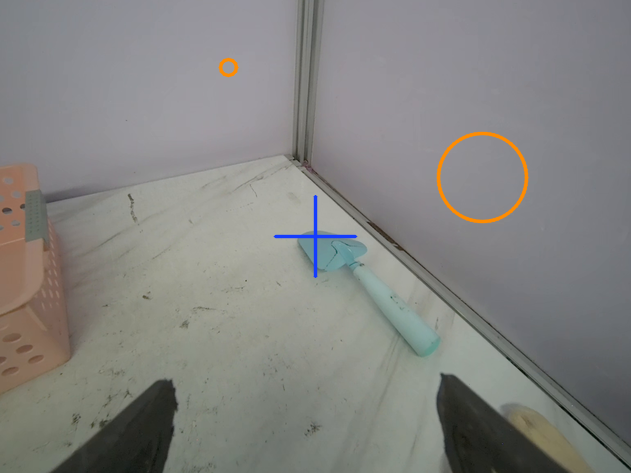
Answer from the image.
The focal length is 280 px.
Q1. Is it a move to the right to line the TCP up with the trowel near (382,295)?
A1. Yes.

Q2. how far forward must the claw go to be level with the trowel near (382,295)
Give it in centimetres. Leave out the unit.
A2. 16.1

